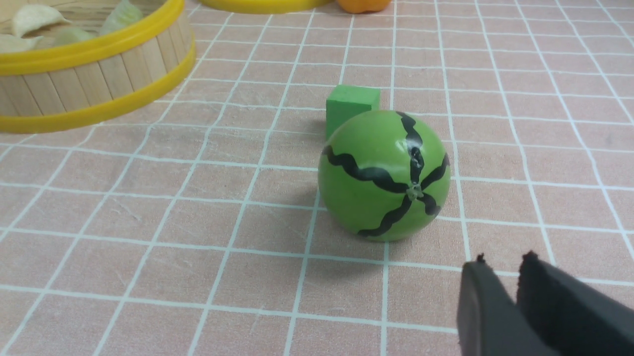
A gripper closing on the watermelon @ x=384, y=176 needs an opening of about 7.6 cm.
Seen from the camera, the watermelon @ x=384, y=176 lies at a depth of 23.8 cm.
